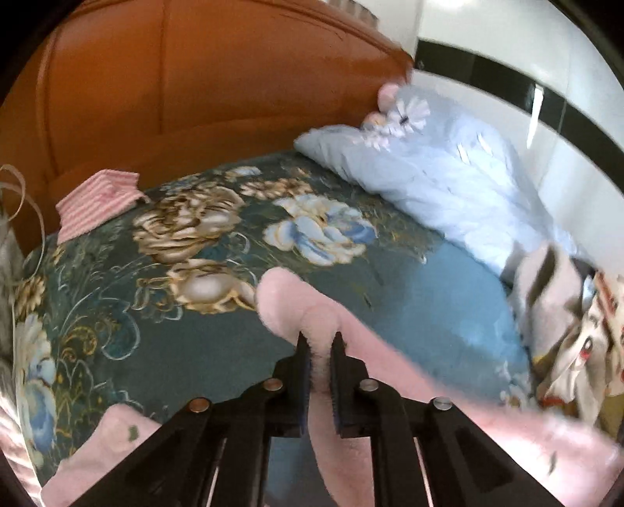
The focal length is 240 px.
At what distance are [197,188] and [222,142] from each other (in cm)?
18.1

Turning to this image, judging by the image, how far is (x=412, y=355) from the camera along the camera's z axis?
23.9 centimetres

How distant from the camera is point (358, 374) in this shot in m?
0.08

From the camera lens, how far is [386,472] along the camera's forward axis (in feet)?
0.13

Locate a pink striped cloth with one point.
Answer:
(98, 203)

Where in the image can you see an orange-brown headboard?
(195, 78)

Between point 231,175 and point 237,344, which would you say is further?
point 231,175

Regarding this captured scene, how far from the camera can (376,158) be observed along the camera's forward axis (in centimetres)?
50.0

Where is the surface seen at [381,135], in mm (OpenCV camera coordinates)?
(201, -421, 624)

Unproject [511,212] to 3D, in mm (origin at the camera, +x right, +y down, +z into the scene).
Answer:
(535, -167, 475)

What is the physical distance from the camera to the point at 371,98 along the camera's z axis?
819 millimetres

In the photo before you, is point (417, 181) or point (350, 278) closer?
point (350, 278)

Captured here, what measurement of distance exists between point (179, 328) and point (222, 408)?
0.19 meters

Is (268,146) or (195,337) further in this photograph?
(268,146)

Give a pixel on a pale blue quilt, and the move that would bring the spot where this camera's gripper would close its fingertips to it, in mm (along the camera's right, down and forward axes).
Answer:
[449,179], offset (361, -287, 408)

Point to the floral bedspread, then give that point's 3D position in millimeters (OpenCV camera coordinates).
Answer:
[187,250], at (-178, -32, 297)

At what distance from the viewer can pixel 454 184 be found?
0.52m

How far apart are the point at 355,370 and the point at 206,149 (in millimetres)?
597

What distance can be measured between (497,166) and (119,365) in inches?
37.87

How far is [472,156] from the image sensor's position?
56.2cm

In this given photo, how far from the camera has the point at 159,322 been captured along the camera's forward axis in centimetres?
21.3
